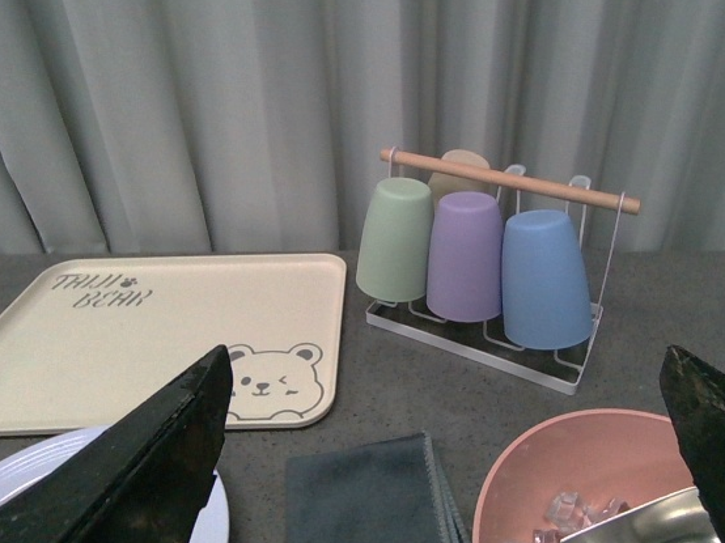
How far forward of the tool tip is the pink bowl located at <550, 486>, along the tool axis? 143 millimeters.
In this picture, the pink bowl located at <550, 486> is left of the gripper or right? Right.
